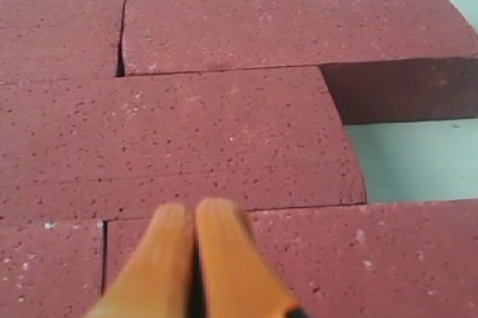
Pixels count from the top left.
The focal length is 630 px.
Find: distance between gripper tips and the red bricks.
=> Looks like 223mm.
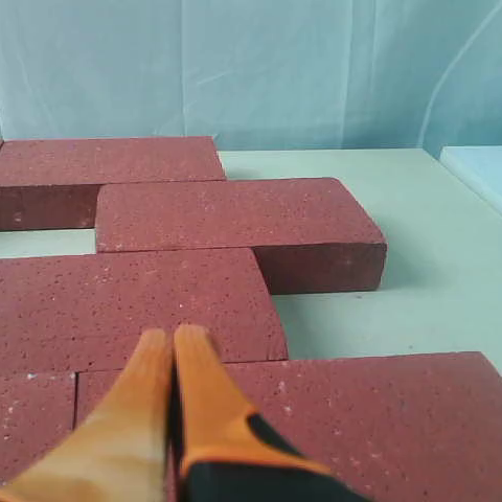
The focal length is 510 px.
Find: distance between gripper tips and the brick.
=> Looks like 225mm.
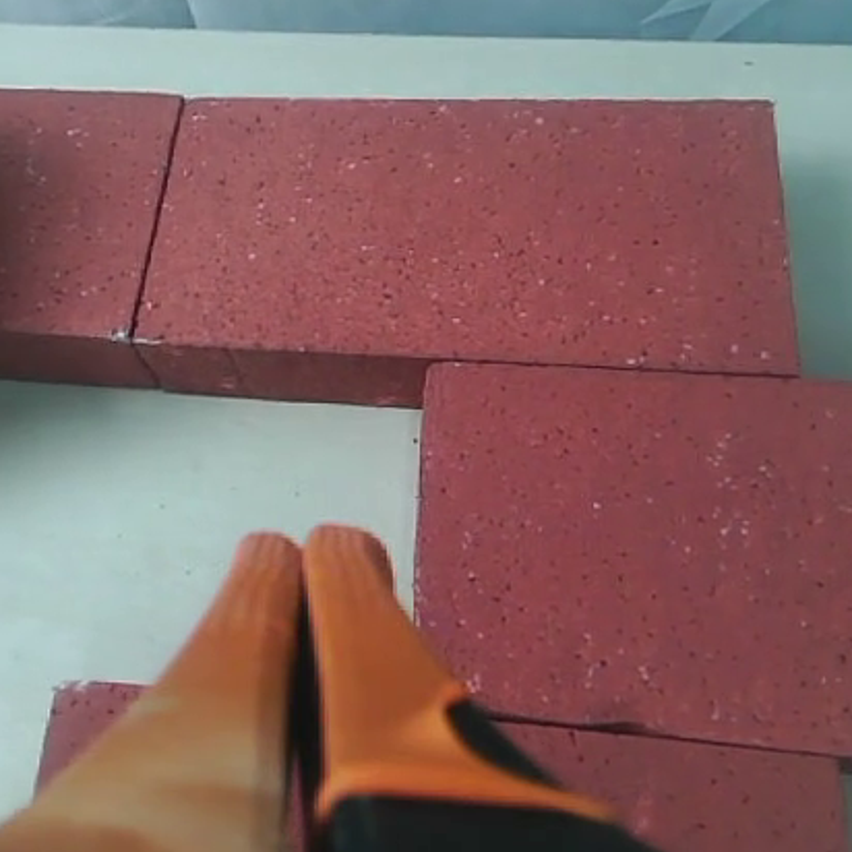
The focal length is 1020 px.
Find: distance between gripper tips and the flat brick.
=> Looks like 236mm.
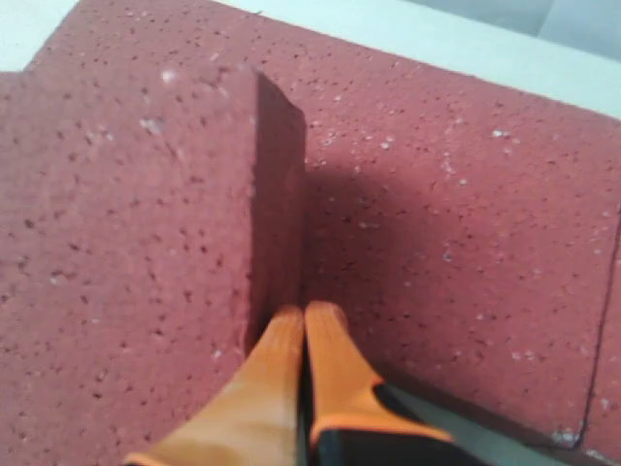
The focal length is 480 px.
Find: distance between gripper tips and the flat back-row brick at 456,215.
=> Looks like 76mm.
